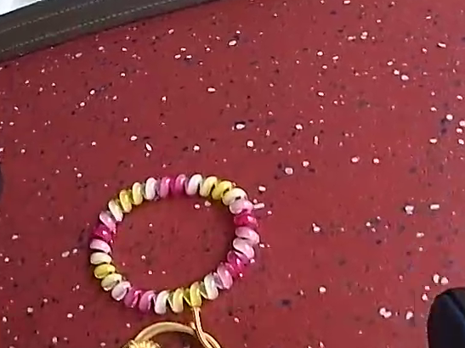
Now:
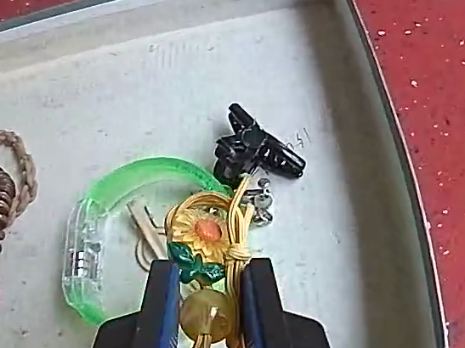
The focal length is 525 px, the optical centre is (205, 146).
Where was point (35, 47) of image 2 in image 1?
out of view
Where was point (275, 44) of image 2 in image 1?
out of view
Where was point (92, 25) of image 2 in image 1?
out of view
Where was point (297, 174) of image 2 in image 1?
out of view
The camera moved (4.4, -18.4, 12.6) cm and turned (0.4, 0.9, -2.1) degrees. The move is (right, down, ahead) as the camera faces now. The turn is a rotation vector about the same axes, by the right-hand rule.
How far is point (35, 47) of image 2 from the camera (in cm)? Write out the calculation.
Same point in image 1: out of view, so can't triangulate
Depth ~ 30.3 cm
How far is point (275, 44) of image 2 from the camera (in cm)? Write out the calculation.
Same point in image 1: out of view, so can't triangulate
Depth ~ 26.8 cm
